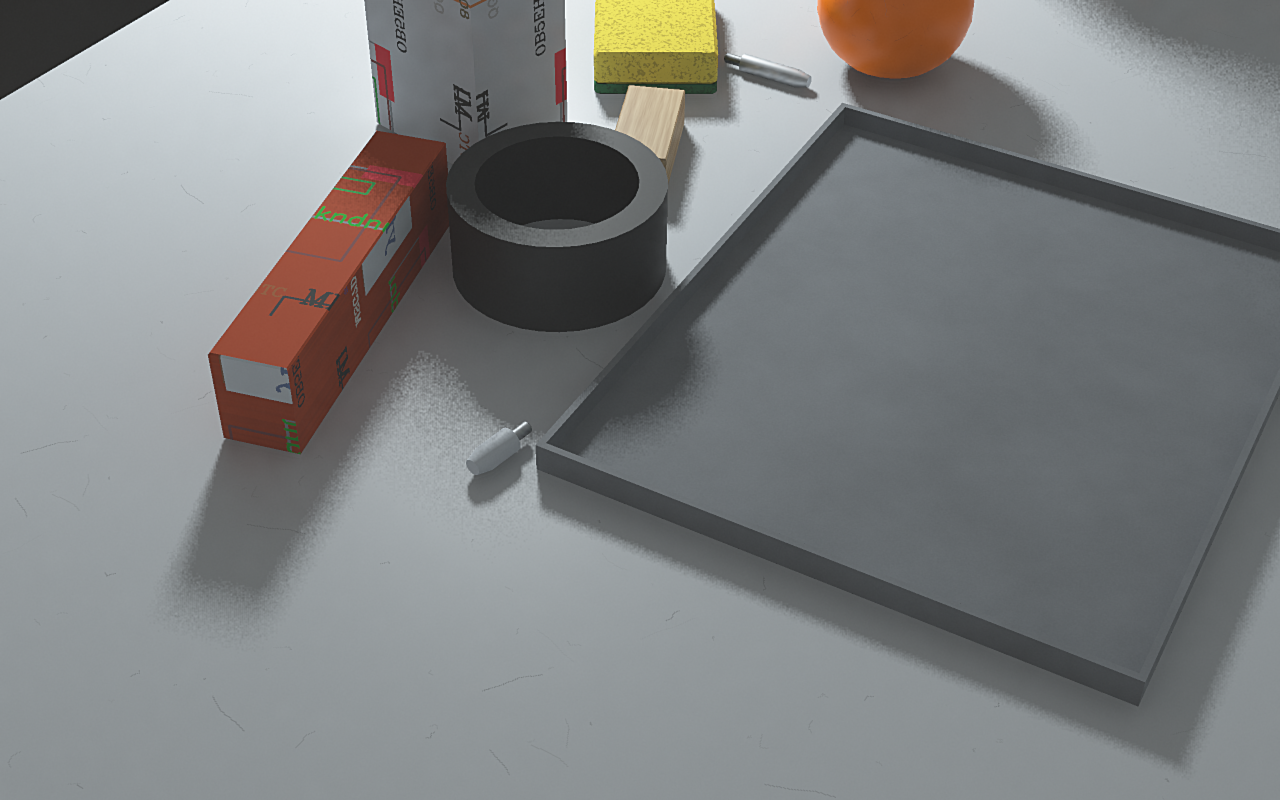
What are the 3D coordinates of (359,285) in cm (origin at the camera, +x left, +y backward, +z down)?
(12.2, -80.0, -5.0)

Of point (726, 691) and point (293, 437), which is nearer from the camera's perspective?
point (726, 691)

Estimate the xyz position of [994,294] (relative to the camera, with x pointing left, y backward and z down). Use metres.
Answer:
(-0.166, -0.856, -0.049)

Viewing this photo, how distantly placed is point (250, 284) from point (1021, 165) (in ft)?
1.269

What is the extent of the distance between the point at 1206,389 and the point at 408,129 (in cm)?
42.0

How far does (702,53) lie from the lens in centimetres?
97.8

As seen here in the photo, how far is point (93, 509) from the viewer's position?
2.457ft

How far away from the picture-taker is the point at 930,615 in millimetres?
701

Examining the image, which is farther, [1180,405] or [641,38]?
[641,38]

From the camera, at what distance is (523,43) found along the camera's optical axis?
2.971ft

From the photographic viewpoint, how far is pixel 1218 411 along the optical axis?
79.4 cm

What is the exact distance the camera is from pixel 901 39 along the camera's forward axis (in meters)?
0.960

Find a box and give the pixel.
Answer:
[331, 294]

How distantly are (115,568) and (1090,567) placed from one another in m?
0.385

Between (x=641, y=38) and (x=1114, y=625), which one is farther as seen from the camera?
(x=641, y=38)

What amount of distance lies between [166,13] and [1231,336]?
61.8 centimetres

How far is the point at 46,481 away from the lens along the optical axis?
0.761m

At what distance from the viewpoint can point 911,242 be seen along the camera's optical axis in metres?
0.886
